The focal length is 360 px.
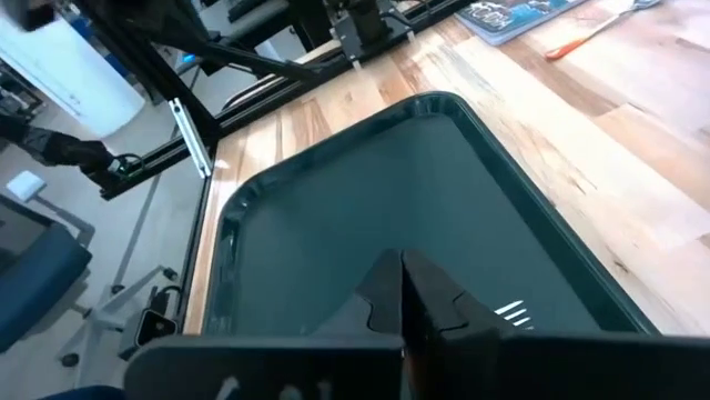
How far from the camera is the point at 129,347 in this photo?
1.208ft

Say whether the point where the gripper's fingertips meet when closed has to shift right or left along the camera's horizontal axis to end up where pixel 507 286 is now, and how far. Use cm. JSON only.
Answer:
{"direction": "right", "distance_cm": 11.1}

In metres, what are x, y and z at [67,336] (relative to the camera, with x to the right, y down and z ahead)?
(-1.585, 0.717, 1.929)

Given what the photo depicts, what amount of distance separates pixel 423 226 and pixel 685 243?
0.672ft

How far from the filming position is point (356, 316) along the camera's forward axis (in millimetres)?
65

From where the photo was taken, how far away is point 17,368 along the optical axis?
1.940 meters

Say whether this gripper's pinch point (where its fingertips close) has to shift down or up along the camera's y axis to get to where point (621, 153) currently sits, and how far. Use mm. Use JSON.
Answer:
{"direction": "up", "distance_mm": 64}

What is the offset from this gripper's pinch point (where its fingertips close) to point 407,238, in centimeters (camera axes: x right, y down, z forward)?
(3.9, 1.7, 26.1)

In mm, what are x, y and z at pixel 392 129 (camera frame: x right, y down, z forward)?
(46, -103, 500)

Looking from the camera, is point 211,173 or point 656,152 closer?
point 656,152

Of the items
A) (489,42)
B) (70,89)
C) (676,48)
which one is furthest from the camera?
(70,89)

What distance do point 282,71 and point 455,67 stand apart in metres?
0.350

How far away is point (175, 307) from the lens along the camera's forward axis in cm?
46.0

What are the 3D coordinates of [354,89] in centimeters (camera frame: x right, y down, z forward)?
(-0.8, -20.1, 63.4)

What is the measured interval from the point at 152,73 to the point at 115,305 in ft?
5.494

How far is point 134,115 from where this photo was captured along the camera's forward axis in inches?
155.10

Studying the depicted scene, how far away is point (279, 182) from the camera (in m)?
0.533

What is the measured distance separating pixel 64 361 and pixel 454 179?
2245mm

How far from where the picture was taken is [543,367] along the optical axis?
0.035 metres

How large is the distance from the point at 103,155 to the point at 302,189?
558mm

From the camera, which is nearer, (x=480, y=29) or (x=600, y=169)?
(x=600, y=169)

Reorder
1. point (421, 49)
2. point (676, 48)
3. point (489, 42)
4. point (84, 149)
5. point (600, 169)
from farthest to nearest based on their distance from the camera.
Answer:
1. point (84, 149)
2. point (421, 49)
3. point (489, 42)
4. point (676, 48)
5. point (600, 169)

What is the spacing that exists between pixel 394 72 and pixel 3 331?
188.1 centimetres

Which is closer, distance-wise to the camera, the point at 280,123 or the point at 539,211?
the point at 539,211

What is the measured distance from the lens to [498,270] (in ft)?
1.000

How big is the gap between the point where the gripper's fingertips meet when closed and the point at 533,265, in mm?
230

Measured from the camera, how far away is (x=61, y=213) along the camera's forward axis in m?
1.935
